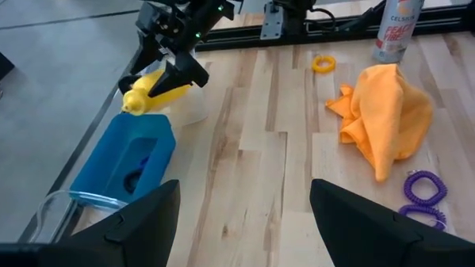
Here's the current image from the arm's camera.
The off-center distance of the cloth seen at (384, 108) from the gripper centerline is 21.5 centimetres to the right.
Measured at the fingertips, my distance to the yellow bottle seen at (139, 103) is 41.4 centimetres.
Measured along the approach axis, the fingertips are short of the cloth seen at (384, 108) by 25.8 centimetres.
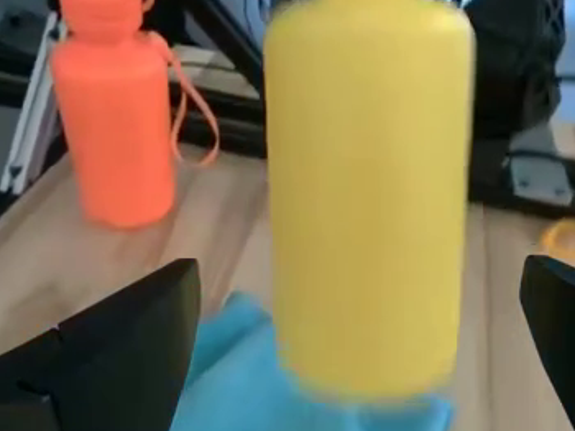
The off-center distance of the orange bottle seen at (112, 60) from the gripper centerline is 14.1 centimetres to the left.
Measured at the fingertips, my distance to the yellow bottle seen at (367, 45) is 7.2 centimetres.
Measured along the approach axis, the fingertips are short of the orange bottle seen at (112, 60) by 24.1 centimetres.
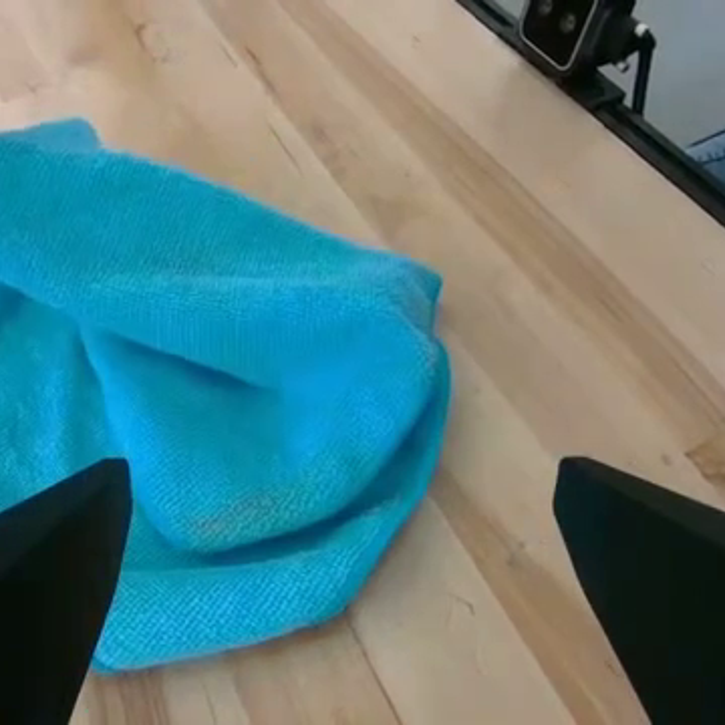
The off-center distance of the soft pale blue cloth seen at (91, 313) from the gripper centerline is 7.9 centimetres to the left.
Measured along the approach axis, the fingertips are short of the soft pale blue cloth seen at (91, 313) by 12.5 centimetres.
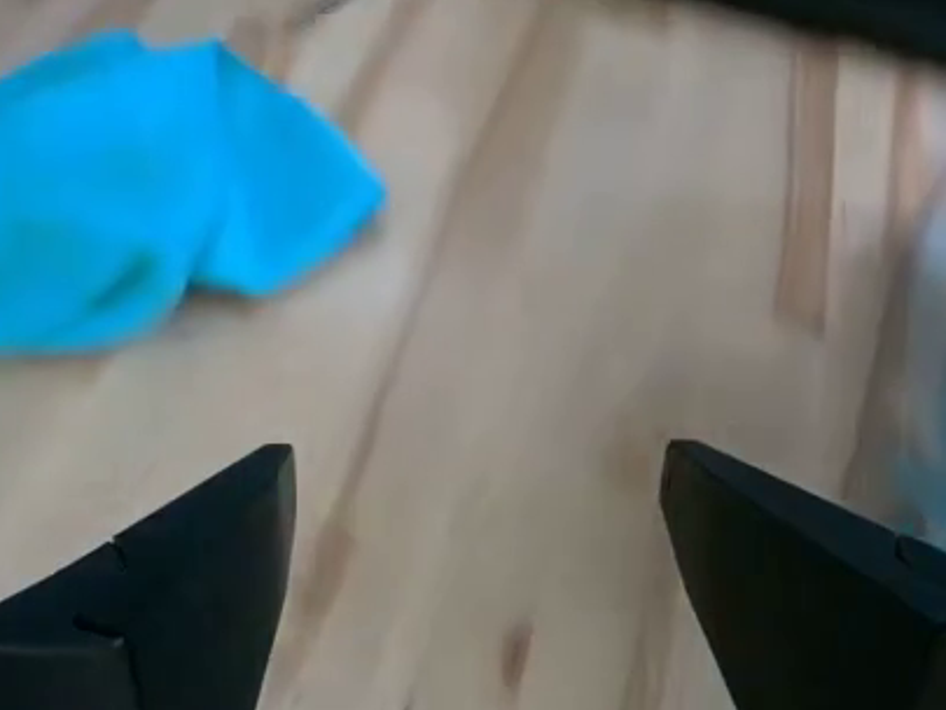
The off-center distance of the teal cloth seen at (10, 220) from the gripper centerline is 15.0 centimetres to the left.
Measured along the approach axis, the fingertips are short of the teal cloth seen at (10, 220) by 15.8 centimetres.
